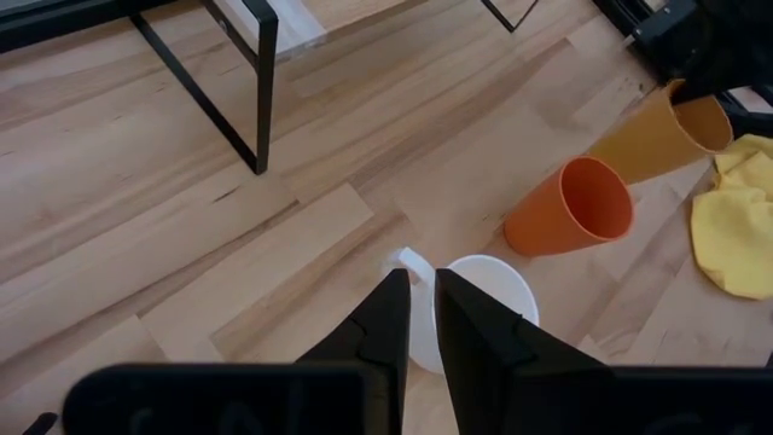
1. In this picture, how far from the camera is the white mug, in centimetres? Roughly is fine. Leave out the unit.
29
